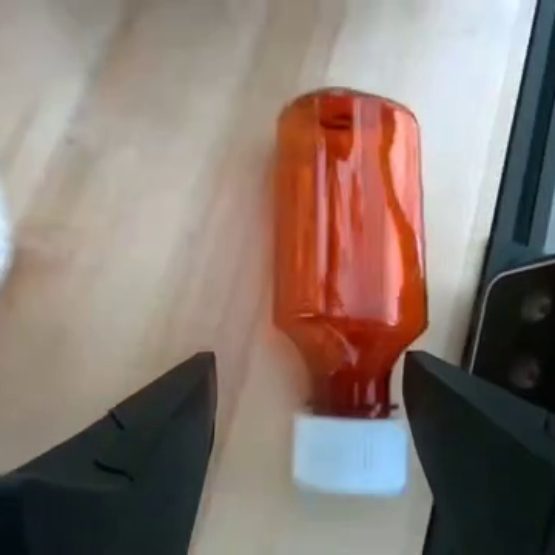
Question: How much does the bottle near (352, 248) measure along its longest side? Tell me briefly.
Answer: A ruler laid along the bottle near (352, 248) would read about 110mm.

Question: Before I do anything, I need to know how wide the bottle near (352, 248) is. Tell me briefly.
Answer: To fit around the bottle near (352, 248), the fingers should spread 42mm.

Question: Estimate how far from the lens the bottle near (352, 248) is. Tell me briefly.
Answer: The bottle near (352, 248) lies at roughly 133mm from the camera.

